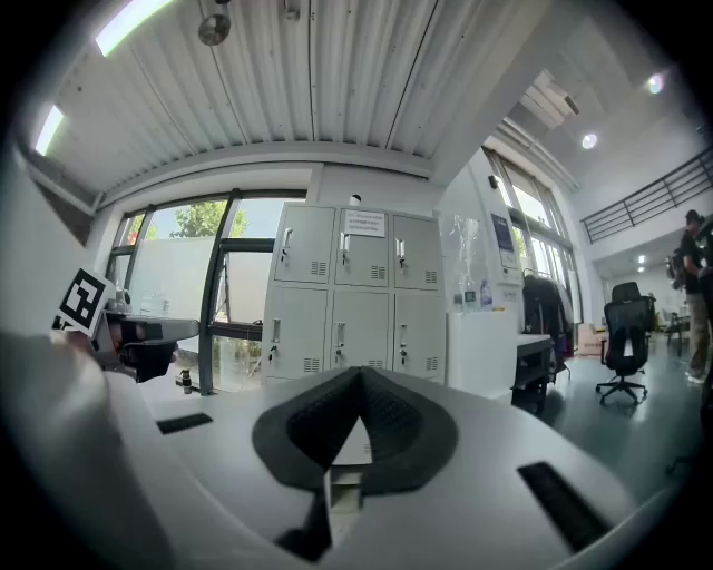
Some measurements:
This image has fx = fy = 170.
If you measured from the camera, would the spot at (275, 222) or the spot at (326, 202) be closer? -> the spot at (326, 202)
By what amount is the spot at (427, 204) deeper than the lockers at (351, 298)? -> 2.4 ft
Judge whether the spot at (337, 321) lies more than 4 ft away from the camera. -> no
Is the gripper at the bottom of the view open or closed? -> It looks closed, or nearly so
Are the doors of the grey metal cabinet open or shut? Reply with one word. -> Shut
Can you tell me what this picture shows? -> A wide fisheye view of a bright indoor workspace with a grey six-door metal cabinet, large windows, a black office chair and someone standing at the far right.
